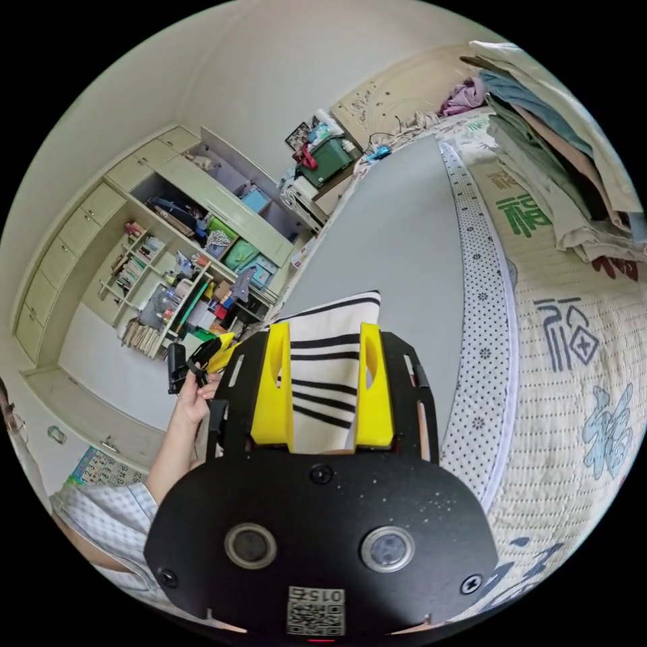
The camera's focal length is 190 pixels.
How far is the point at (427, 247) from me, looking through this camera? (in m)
0.290m
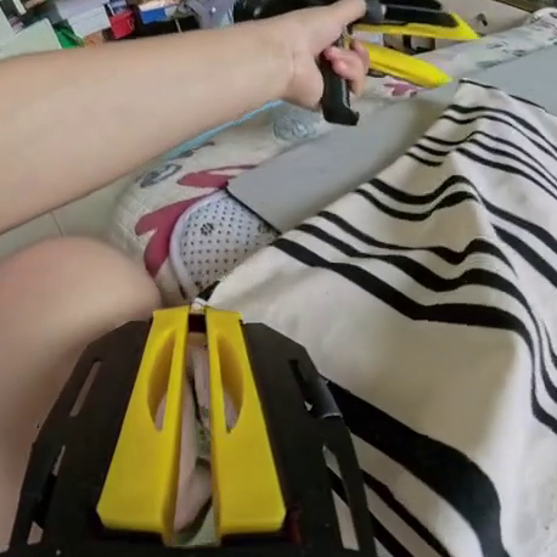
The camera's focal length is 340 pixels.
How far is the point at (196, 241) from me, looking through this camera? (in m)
0.266m
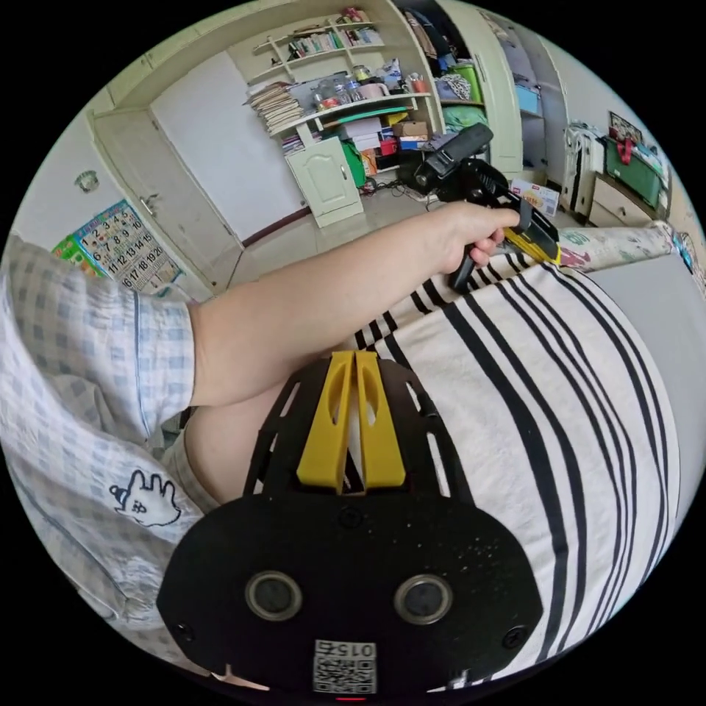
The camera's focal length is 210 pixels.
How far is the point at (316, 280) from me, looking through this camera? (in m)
0.153m
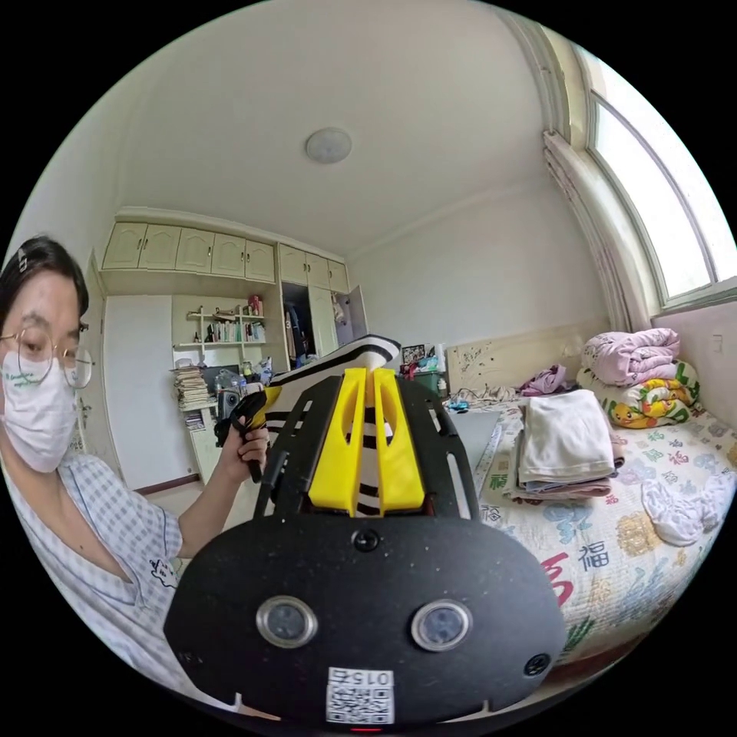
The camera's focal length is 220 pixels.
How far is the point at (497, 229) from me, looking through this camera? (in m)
2.331m
